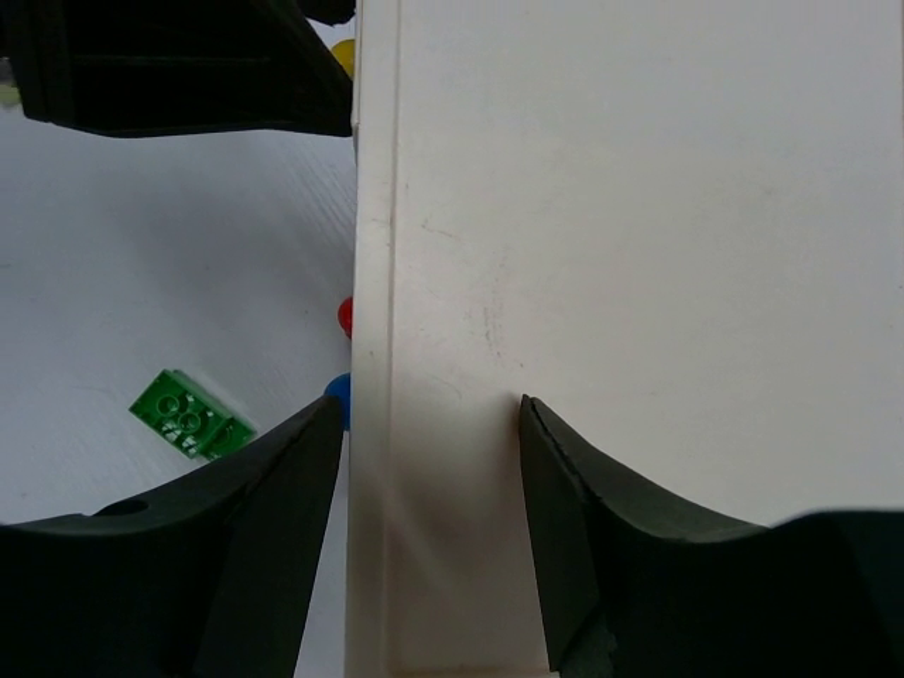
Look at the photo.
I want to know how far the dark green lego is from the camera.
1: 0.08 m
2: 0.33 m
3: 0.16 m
2
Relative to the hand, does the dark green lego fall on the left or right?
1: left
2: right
1
